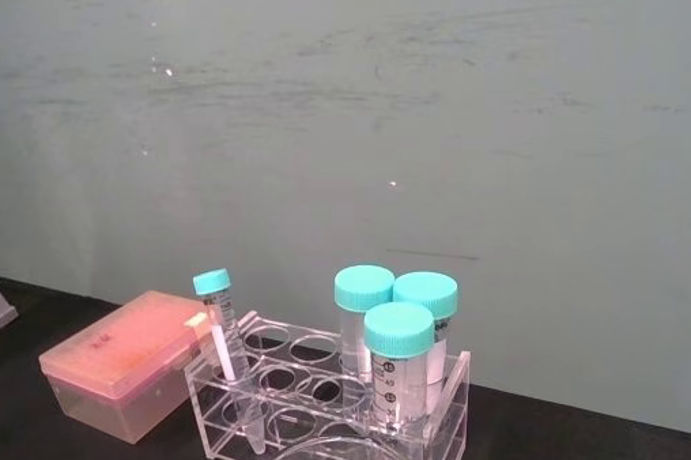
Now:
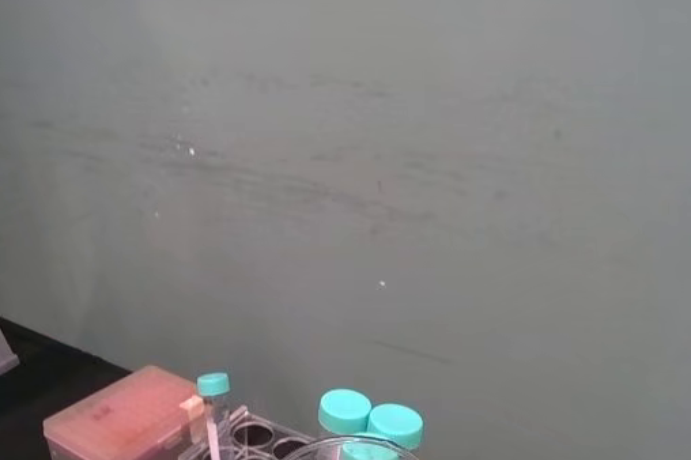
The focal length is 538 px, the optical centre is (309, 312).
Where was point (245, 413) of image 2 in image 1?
[255, 318]
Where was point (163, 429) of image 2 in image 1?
[170, 349]
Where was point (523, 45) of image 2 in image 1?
out of view
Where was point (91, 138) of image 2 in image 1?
[63, 79]
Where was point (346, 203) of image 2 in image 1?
[342, 99]
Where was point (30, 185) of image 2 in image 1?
[11, 145]
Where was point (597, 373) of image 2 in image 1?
[643, 244]
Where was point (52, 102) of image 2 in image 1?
[15, 47]
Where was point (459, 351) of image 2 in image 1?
[485, 245]
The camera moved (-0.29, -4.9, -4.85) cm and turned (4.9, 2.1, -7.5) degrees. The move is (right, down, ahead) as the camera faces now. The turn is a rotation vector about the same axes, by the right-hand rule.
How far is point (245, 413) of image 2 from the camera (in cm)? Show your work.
Same point in image 1: (255, 318)
Lens distortion: small
Without the rotation = (255, 318) rotated by (-4.9, -2.1, 7.5) degrees = (231, 356)
Disparity in y = 356 − 413 = -57 px
Pixels from centre = 356 − 312 = 44 px
Depth = (focal length × move down − pixels from centre × move ahead) / disparity = (538 × (-4.9) − 44 × (-4.85)) / (-57) = (-2636.2 − (-213.4)) / (-57) = -2422.8 / (-57) = 42.5 cm
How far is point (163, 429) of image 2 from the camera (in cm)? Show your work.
Same point in image 1: (170, 349)
Lens distortion: small
Without the rotation = (170, 349) rotated by (-4.9, -2.1, 7.5) degrees = (141, 376)
Disparity in y = 376 − 429 = -53 px
Pixels from centre = 376 − 312 = 64 px
Depth = (focal length × move down − pixels from centre × move ahead) / disparity = (538 × (-4.9) − 64 × (-4.85)) / (-53) = (-2636.2 − (-310.4)) / (-53) = -2325.8 / (-53) = 43.9 cm
